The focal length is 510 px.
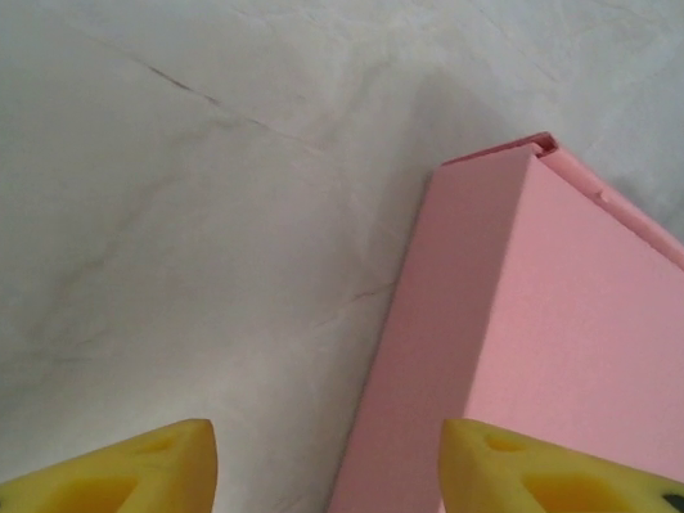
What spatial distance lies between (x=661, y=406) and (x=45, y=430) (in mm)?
165

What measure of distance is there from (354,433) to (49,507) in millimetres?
90

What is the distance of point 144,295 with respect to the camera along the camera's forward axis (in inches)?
4.52

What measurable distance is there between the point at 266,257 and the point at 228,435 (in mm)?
46

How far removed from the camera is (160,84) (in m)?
0.117

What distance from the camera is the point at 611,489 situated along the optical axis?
6.7cm

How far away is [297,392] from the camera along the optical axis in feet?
0.443

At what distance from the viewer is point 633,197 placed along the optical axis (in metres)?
0.222

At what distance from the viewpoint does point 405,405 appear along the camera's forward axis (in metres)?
0.128

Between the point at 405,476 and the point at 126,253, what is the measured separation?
82mm

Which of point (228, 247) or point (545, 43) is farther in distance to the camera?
point (545, 43)

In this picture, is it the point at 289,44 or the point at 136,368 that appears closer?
the point at 136,368

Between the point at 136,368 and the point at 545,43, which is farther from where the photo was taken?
the point at 545,43

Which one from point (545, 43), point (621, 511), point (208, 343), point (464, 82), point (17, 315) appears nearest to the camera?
point (621, 511)

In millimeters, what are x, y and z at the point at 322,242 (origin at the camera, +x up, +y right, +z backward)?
(4, -6, -140)

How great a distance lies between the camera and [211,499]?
0.298 feet

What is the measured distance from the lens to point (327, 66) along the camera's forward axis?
142mm

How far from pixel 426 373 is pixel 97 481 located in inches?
3.12

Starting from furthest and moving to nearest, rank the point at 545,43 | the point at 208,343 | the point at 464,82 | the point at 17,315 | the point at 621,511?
the point at 545,43, the point at 464,82, the point at 208,343, the point at 17,315, the point at 621,511

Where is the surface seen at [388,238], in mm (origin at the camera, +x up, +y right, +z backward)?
(5, 14, -152)

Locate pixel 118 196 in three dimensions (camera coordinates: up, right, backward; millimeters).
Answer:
(14, -51, -112)

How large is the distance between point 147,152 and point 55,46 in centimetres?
2.8

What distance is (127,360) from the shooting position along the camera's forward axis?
113 mm
